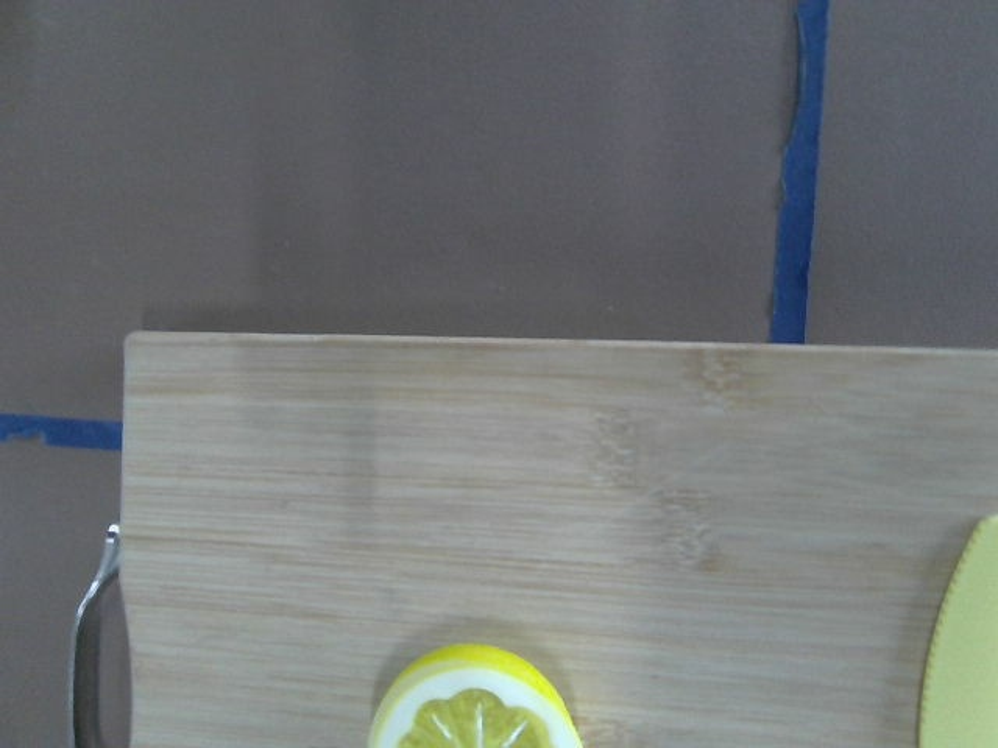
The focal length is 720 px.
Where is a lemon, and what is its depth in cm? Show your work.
Location: (465, 694)
Opposite edges: (385, 695), (559, 695)
Size in pixels = 559 − 385 = 174 px
Actual size ≈ 5.3 cm
Distance from the camera = focal length × actual size / size in pixels = 720 × 5.3 / 174 = 21.9 cm
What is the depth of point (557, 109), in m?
0.236
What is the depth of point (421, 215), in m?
0.247
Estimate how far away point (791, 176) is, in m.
0.229
